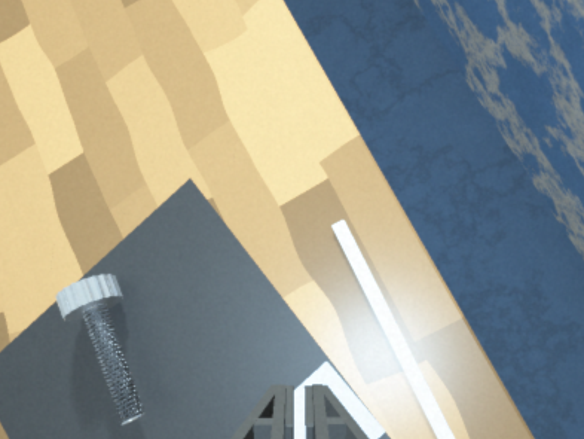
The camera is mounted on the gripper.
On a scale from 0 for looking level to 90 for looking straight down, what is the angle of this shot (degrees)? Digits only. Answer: 73
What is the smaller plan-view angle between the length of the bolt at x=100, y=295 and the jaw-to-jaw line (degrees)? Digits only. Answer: 65
